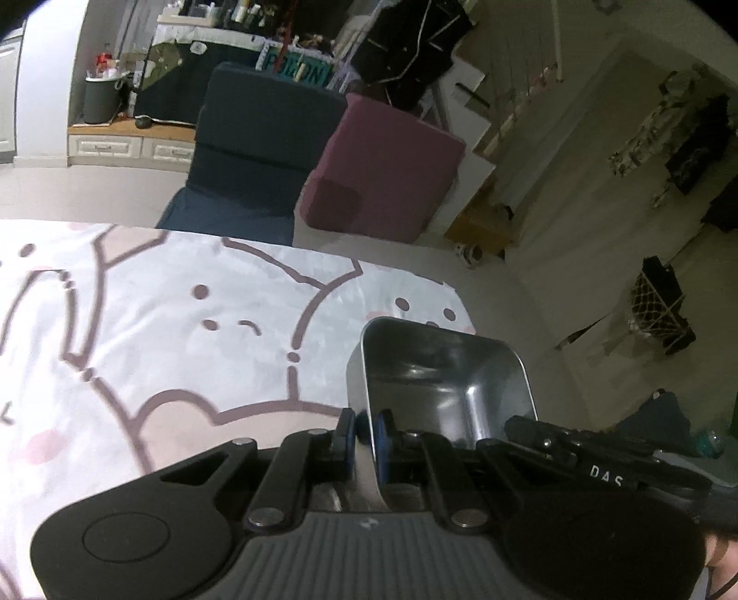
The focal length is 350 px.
range to the spot at <155, 185>: 4.9 ft.
further back: the spot at <175, 138> or the spot at <489, 257>: The spot at <489, 257>.
the spot at <595, 145> depth value: 6.4 ft.
measured depth of the spot at <495, 151>: 6.5 ft.
the spot at <222, 123> distance from viewpoint: 2.5 ft.
